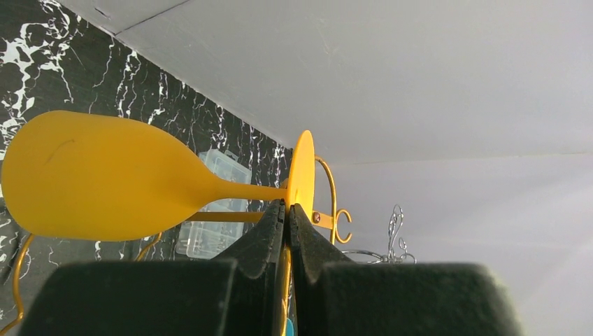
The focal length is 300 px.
Which is the far one, the point at (491, 85) or the point at (245, 250)?
The point at (491, 85).
What is the depth value of the point at (548, 175)? Give it in centimetres.
78.7 cm.
I'd like the distance from the camera to the point at (448, 208). Give it in centimetres.
88.4 cm.
I want to know how far the point at (75, 148) is from the camera. Give it in centimetres.
13.0 cm.
Say which is nearer to the lens: the point at (87, 195) or the point at (347, 224).
The point at (87, 195).
In three-dimensional space, how far apart are the point at (491, 85) and the point at (75, 148)? Give it in centimetres.
61.5 cm.
